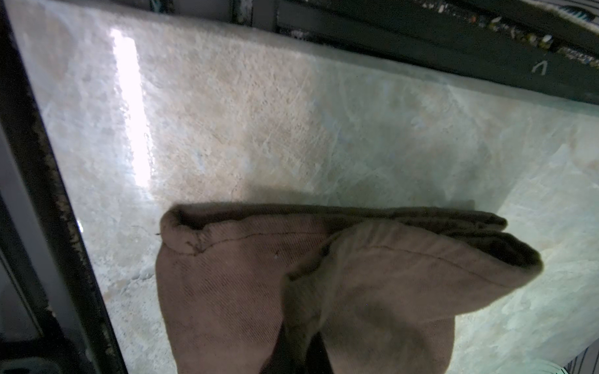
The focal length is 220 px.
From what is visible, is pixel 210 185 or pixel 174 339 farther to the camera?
pixel 174 339

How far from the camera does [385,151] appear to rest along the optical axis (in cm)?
12.0

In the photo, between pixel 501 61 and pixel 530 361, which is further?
pixel 530 361

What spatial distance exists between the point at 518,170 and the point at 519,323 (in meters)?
0.248

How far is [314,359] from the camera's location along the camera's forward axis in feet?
0.211

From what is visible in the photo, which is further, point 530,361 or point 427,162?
point 530,361

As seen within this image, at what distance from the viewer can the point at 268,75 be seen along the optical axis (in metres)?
0.091

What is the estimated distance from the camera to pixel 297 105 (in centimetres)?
9.9

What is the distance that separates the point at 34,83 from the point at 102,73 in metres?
0.021

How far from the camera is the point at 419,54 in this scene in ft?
0.396

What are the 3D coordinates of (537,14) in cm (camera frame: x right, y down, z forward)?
(16.7, -11.3, 16.1)

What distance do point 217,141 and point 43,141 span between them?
74 millimetres

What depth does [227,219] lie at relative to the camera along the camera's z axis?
114mm

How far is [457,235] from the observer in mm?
146

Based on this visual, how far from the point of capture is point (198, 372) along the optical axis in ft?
0.497

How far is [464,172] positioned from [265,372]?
0.150 m

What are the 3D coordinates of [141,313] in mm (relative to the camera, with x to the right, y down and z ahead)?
(-94, 71, 128)

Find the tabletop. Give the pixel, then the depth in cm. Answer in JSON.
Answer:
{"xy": [131, 110], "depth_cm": 8.4}
